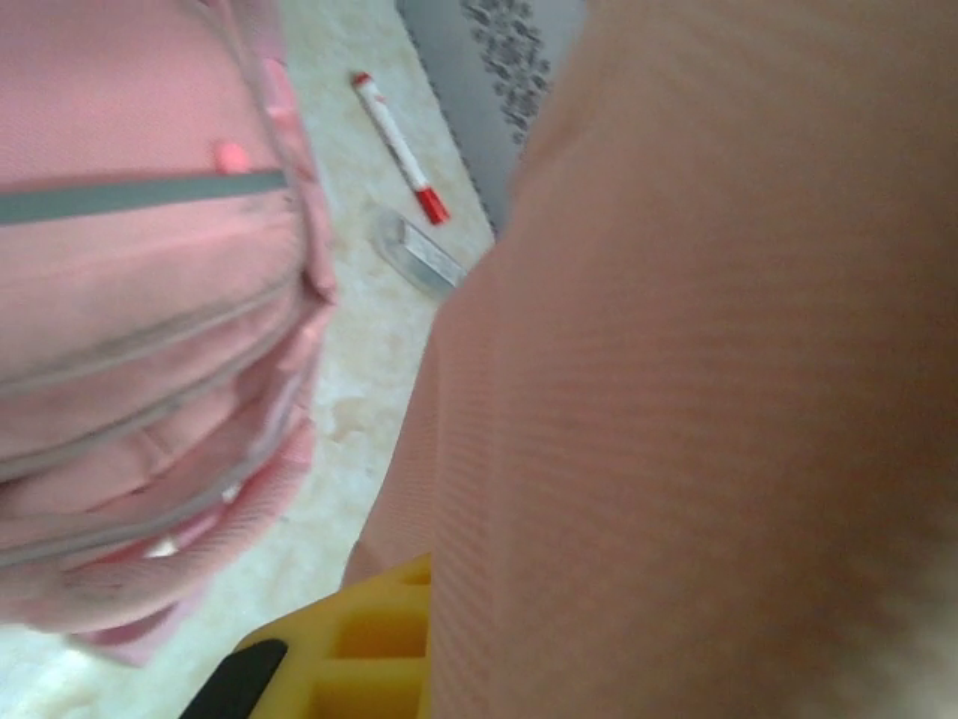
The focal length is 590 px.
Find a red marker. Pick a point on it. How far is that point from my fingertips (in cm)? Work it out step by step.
Where the fingertips would meet: pixel (474, 579), depth ≈ 9.4 cm
Red marker: pixel (397, 147), depth ≈ 53.1 cm
Forward = object depth − fingertip depth = 53.1 − 9.4 = 43.7 cm
Right of the fingertips ≈ -6.6 cm
Down from the fingertips ≈ -23.0 cm
Straight-line distance = √(forward² + right² + down²) = √(43.7² + (-6.6)² + (-23.0)²) = 49.8 cm
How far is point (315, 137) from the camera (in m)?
0.442
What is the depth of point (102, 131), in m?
0.199
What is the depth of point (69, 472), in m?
0.202
